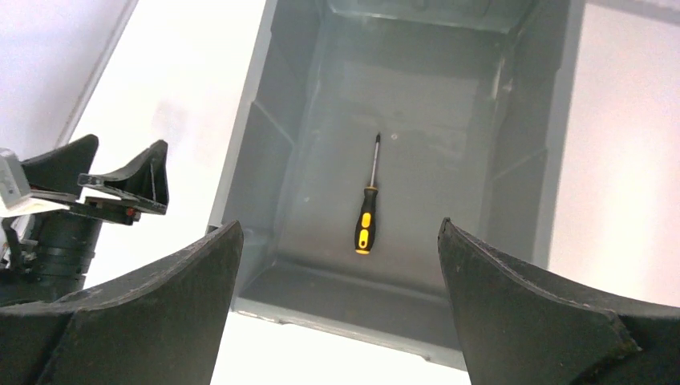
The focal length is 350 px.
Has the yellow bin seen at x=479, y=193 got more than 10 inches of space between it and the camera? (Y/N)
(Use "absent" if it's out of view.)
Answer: absent
what is distance of pixel x=316, y=44 to the camera
(Unit: inches)
Answer: 19.0 inches.
how far pixel x=82, y=58 from pixel x=499, y=367
(Unit: inches)
Answer: 28.6 inches.
Camera distance of the bin seen at x=265, y=151, in inches? (Use "absent" if it's out of view.)
Answer: 14.7 inches.
